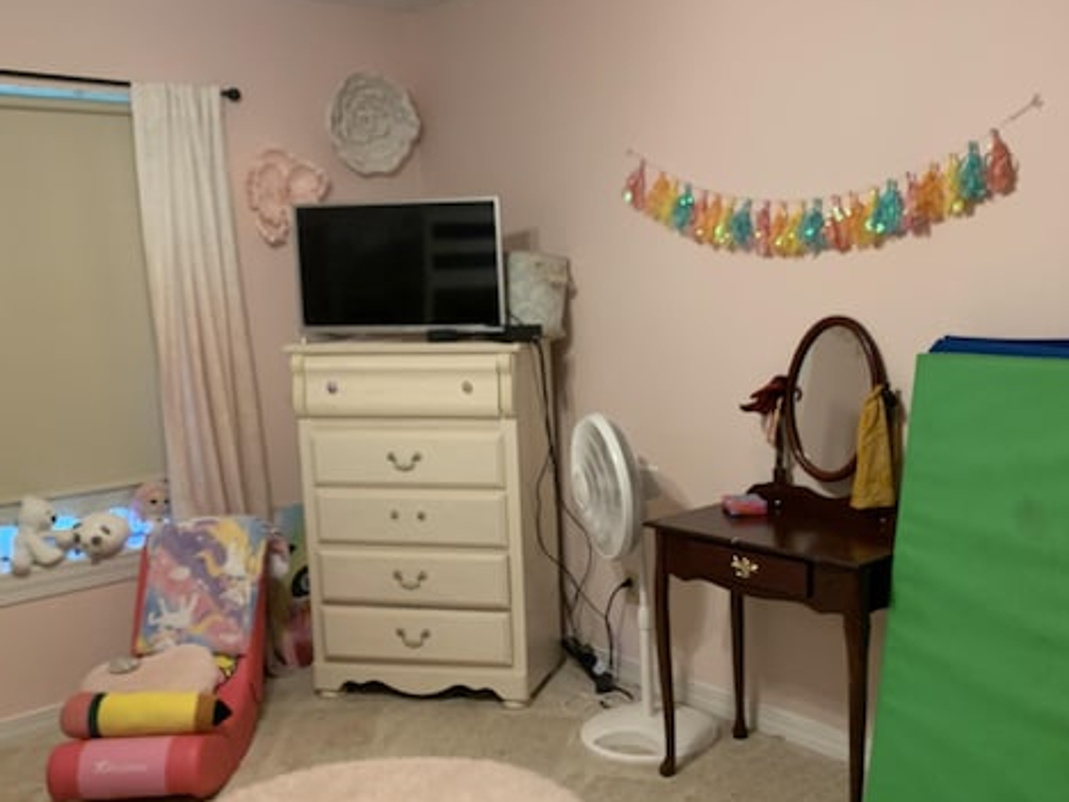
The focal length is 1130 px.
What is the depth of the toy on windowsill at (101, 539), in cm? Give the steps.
Edges: (71, 535), (131, 535)
Physical size ≈ 19.1 cm
Size in pixels = 131 − 71 = 60 px
Depth = focal length × physical size / size in pixels = 1130 × 19.1 / 60 = 359.7 cm
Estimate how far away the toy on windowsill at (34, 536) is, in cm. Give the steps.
Edges: (26, 496), (26, 576)
Physical size ≈ 24.7 cm
Size in pixels = 576 − 496 = 80 px
Depth = focal length × physical size / size in pixels = 1130 × 24.7 / 80 = 348.9 cm
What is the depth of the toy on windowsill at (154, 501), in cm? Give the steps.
Edges: (151, 479), (151, 525)
Physical size ≈ 15.2 cm
Size in pixels = 525 − 479 = 46 px
Depth = focal length × physical size / size in pixels = 1130 × 15.2 / 46 = 373.4 cm
